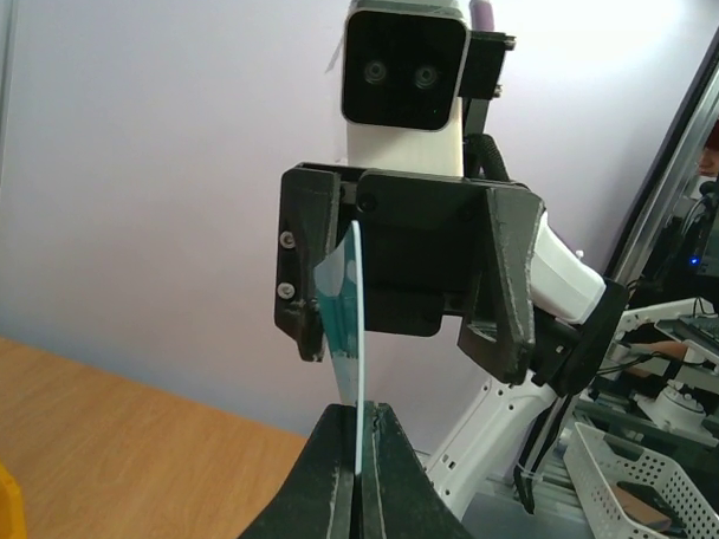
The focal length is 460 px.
As seen in the photo, which lies farther from the camera: the spot at x=567, y=492 or the spot at x=510, y=104?
A. the spot at x=567, y=492
B. the spot at x=510, y=104
A.
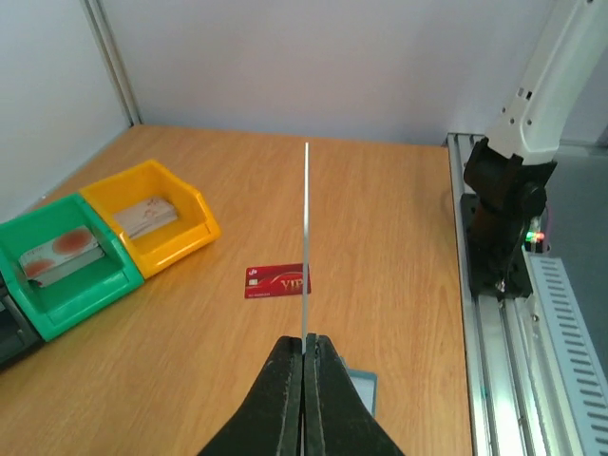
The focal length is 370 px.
As seen in the photo, which lies farther from the camera: the spot at x=310, y=213 or the spot at x=32, y=292?
A. the spot at x=310, y=213
B. the spot at x=32, y=292
A.
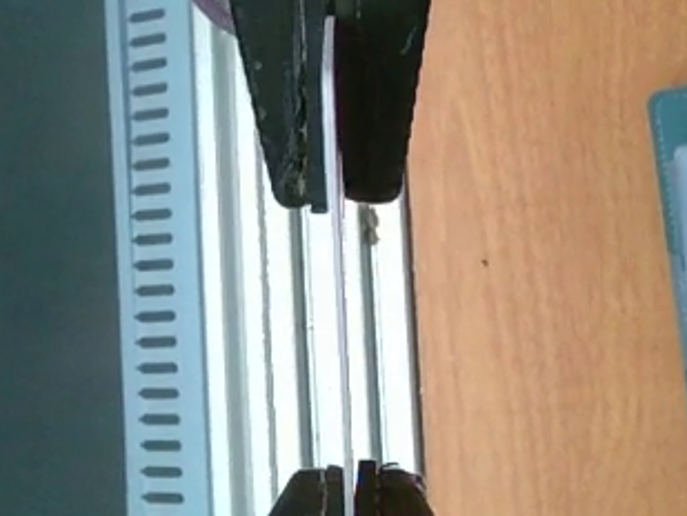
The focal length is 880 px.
As seen in the photo, which lies farther from the camera: the spot at x=505, y=434 or the spot at x=410, y=41?
A. the spot at x=410, y=41
B. the spot at x=505, y=434
B.
